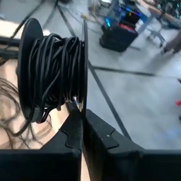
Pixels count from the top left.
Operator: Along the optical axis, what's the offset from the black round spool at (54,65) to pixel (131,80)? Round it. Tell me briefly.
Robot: Roughly 2.4 m farther from the camera.
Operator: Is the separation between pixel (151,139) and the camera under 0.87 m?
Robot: nope
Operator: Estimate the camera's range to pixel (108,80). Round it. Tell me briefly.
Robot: Roughly 2.1 m.
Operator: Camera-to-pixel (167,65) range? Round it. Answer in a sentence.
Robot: I'd estimate 3.6 m.
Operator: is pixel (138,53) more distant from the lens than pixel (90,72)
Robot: yep
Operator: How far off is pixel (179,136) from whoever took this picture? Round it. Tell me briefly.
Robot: Somewhere near 2.2 m.
